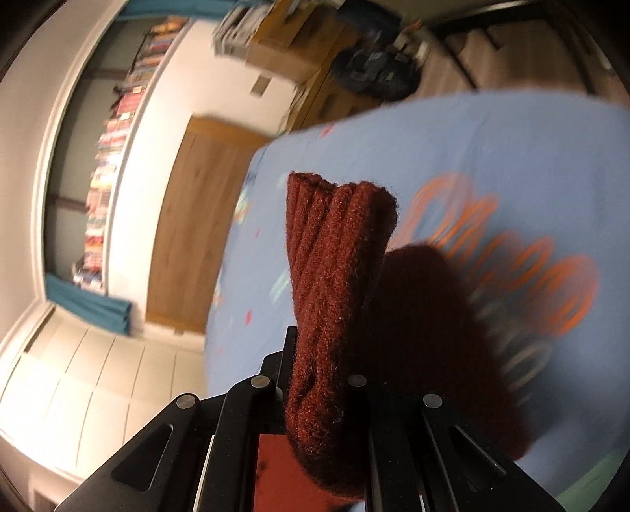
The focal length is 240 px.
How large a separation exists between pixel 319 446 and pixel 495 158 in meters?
0.24

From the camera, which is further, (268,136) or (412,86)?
(268,136)

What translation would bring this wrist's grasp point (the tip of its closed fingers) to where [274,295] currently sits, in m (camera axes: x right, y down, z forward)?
(-0.084, 0.024, 0.425)

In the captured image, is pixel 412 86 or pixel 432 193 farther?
pixel 412 86

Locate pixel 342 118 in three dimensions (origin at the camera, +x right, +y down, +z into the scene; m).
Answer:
(0.177, -0.822, 1.133)

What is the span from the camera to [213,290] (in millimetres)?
1630

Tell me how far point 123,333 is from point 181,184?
1.27 m

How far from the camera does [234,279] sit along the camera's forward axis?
1.03 metres

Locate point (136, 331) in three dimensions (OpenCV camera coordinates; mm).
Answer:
(-1459, 515, 1609)

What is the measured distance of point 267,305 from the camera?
57.5cm

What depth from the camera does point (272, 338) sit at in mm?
511

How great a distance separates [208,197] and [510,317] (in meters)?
1.55

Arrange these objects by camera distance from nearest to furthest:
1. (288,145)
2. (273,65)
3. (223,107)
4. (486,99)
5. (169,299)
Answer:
1. (486,99)
2. (288,145)
3. (273,65)
4. (223,107)
5. (169,299)

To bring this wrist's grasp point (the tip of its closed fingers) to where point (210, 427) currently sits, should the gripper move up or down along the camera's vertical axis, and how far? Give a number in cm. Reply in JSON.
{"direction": "down", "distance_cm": 1.8}

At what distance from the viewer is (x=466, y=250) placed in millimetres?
173

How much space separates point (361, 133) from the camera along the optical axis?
14.82 inches

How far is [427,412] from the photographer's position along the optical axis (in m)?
0.06

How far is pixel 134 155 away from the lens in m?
1.13

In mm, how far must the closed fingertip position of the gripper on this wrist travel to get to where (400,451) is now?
85

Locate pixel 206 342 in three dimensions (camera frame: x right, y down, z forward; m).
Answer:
(-0.699, 0.493, 1.491)

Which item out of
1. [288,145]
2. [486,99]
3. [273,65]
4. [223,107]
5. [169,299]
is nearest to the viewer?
[486,99]

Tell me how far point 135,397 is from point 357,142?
1806 millimetres

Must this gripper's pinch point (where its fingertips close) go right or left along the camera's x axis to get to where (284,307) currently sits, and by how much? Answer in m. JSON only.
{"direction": "left", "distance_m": 0.052}

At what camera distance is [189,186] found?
131.7cm

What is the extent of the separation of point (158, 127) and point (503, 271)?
1.73 metres

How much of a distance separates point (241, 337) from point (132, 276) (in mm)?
1297

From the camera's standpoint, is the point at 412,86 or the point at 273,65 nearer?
the point at 412,86
